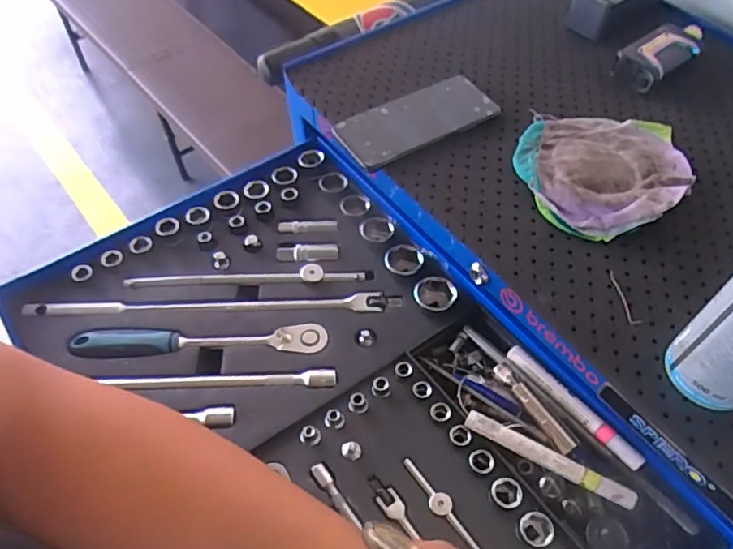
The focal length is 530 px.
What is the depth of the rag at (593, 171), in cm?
49.5
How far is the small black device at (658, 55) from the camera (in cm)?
58.1
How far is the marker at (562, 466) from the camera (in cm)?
43.5
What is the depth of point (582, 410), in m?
0.455
